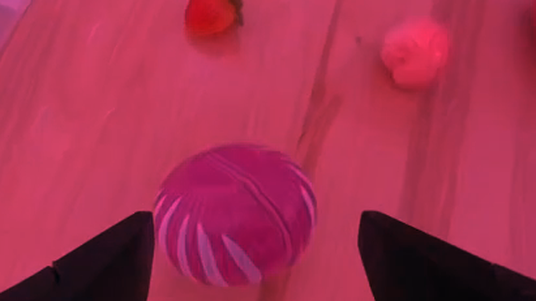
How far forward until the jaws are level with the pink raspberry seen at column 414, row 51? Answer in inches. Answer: Approximately 3.4 inches.
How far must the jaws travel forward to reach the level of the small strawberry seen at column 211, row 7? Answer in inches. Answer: Approximately 4.0 inches.
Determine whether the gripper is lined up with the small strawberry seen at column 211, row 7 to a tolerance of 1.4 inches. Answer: No.
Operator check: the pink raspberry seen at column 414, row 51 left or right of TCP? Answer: Right.
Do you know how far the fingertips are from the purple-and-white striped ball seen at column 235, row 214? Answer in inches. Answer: Approximately 0.7 inches.
